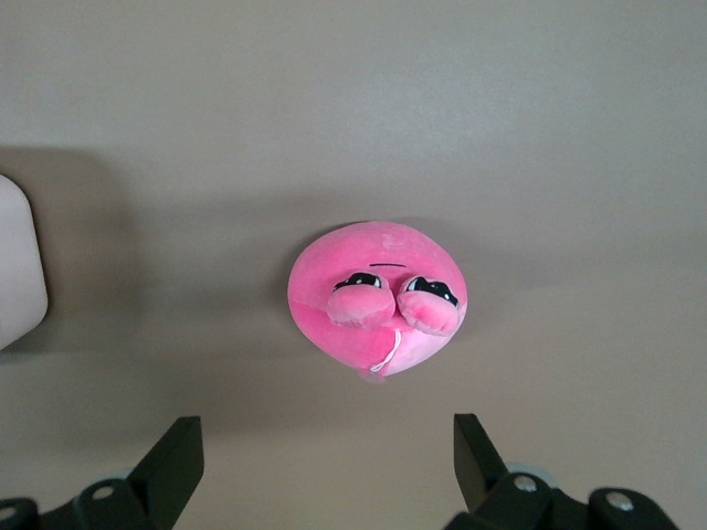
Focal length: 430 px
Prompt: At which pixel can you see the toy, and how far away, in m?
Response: [376, 294], 0.330 m

